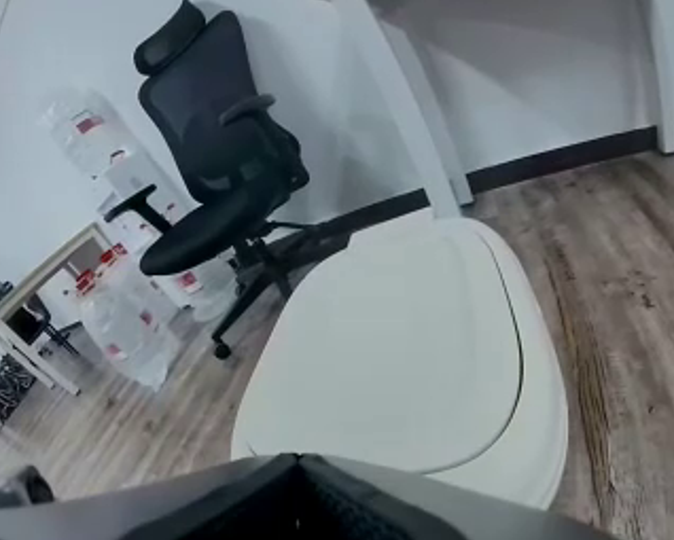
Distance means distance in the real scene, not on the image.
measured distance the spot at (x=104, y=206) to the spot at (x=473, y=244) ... 169 cm
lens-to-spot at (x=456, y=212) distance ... 65 cm
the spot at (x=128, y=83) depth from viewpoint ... 121 cm
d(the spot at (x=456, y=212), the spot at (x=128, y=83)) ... 153 cm
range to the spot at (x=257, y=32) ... 99 cm
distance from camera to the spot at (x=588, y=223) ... 75 cm
